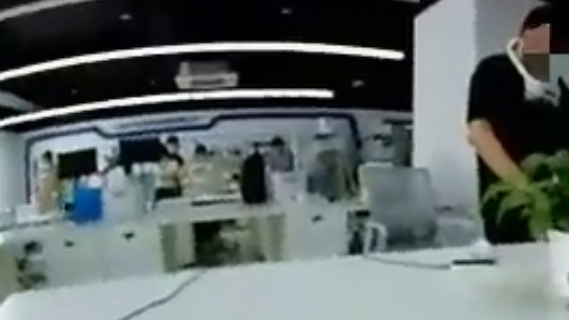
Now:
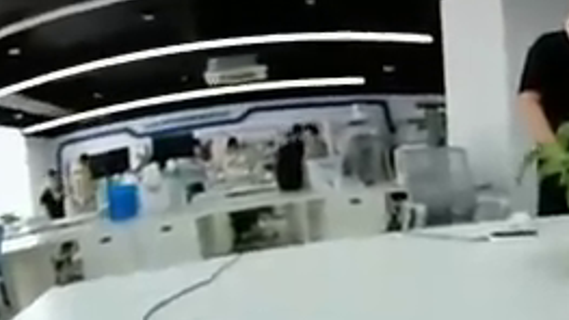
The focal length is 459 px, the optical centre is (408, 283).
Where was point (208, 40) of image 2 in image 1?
[183, 43]
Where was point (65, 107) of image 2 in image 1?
[37, 102]
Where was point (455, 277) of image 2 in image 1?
[417, 304]
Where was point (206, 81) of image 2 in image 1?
[177, 85]
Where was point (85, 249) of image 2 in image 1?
[48, 252]
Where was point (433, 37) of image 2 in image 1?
[405, 54]
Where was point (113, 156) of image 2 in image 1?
[81, 156]
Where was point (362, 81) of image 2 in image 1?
[331, 94]
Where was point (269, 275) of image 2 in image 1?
[231, 294]
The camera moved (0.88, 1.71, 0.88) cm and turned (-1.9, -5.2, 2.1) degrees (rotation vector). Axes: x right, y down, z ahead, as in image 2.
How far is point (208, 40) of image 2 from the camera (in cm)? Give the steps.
Match in image 1: (183, 43)
Lens distortion: too large to triangulate
Estimated depth ≈ 365.3 cm
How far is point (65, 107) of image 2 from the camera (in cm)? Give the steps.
Match in image 1: (37, 102)
Lens distortion: too large to triangulate
Estimated depth ≈ 394.2 cm
